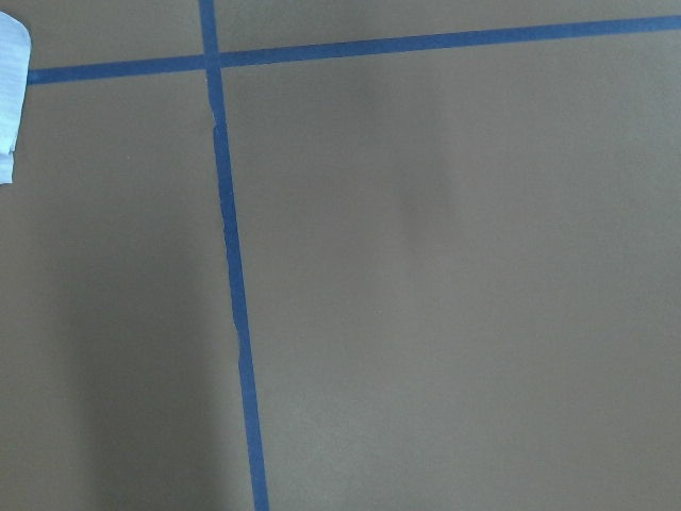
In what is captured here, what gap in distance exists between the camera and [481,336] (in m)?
0.349

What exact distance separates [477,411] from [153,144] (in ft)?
0.954

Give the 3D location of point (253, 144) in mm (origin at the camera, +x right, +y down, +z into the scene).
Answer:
(-60, -75, 336)

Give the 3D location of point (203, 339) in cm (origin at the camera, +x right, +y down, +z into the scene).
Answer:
(-9.4, 5.8, 33.5)

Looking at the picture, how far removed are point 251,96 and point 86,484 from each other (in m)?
0.285

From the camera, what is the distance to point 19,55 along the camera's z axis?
12.73 inches

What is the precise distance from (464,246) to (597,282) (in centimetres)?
10.1

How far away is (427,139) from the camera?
345 millimetres

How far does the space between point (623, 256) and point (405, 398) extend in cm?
18.8

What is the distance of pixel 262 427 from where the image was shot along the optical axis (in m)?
0.339

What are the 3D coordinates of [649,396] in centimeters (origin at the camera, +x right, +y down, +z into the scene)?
(22.5, 10.4, 35.9)

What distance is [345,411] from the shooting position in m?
0.343

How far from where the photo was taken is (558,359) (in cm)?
35.3

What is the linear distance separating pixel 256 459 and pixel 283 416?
0.112 feet

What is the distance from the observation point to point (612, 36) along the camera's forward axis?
13.89 inches

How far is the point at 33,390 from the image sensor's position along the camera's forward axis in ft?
1.074

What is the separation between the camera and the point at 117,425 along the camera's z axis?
0.331 meters

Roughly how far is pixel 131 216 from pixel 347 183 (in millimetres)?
148
